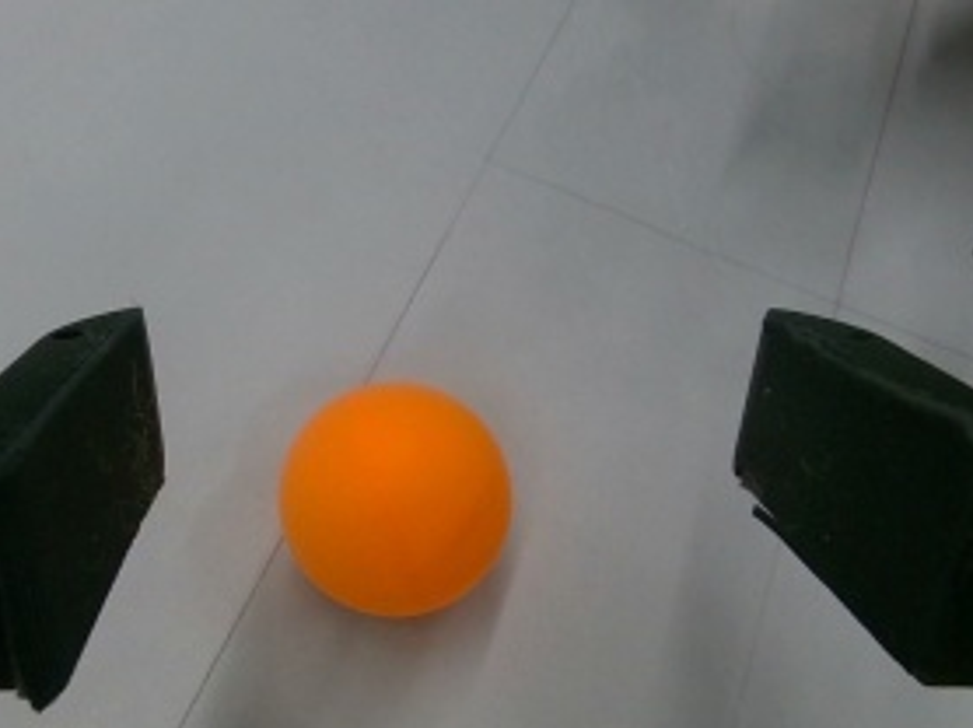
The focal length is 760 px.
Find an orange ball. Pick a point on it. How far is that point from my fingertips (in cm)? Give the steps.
Where the fingertips would meet: pixel (435, 387), depth: about 10.8 cm
Orange ball: pixel (397, 498), depth: about 11.5 cm
Ahead = object depth - fingertip depth = 11.5 - 10.8 = 0.7 cm
Right of the fingertips: about -0.5 cm
Down from the fingertips: about 1.6 cm
Total distance = sqrt(ahead^2 + right^2 + down^2) = sqrt(0.7^2 + (-0.5)^2 + 1.6^2) = 1.8 cm
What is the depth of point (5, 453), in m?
0.070
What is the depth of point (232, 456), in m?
0.155
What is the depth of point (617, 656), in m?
0.145
